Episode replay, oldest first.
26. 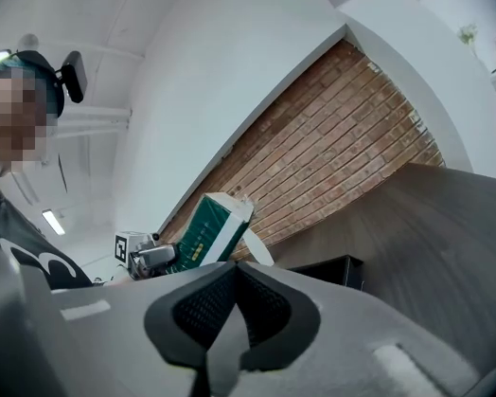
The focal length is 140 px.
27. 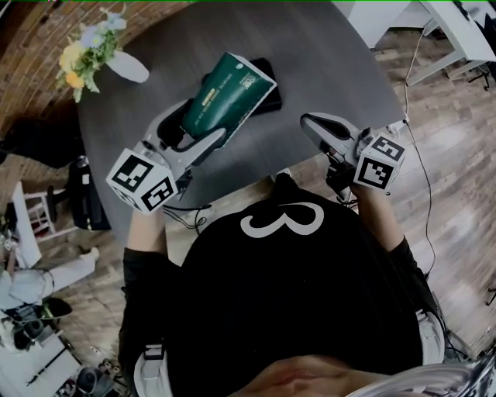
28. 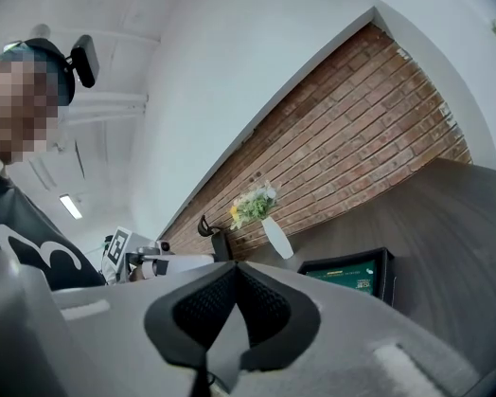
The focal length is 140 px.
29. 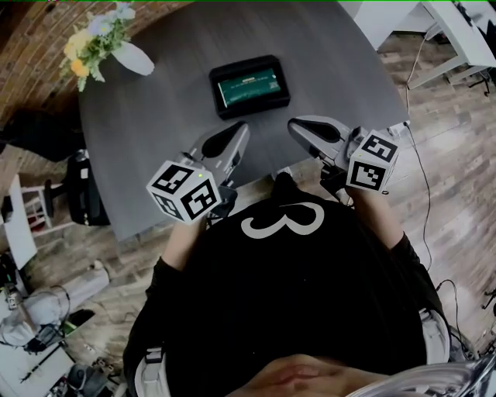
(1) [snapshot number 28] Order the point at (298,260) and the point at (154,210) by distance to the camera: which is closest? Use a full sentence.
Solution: Of the point at (154,210) and the point at (298,260), the one nearer the lens is the point at (298,260).
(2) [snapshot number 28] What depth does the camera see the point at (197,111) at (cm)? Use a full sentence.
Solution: Relative to the camera, the point at (197,111) sits at a depth of 91.8 centimeters.
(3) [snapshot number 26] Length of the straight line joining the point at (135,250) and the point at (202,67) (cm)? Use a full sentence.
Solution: The distance from the point at (135,250) to the point at (202,67) is 109.3 centimeters.
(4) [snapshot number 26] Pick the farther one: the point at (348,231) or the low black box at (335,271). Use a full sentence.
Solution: When the point at (348,231) and the low black box at (335,271) are compared by camera distance, the farther is the point at (348,231).
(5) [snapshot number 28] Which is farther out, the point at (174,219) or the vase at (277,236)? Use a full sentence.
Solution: As for the point at (174,219) and the vase at (277,236), the farther away is the point at (174,219).
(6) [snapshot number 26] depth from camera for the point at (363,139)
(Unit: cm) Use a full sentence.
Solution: The z-distance from the camera to the point at (363,139) is 55.6 centimeters.
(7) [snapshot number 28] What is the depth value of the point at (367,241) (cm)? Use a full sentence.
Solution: The distance between the camera and the point at (367,241) comes out to 37.3 centimeters.
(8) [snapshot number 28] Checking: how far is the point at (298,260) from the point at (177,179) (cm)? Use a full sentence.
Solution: The direct distance between the point at (298,260) and the point at (177,179) works out to 126.8 centimeters.
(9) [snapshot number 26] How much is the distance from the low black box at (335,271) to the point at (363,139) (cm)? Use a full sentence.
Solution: Measured point to point, the low black box at (335,271) and the point at (363,139) are 62.3 centimeters apart.
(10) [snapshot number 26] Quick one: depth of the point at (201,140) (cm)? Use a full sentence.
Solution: The point at (201,140) lies at roughly 86.7 centimeters from the camera.
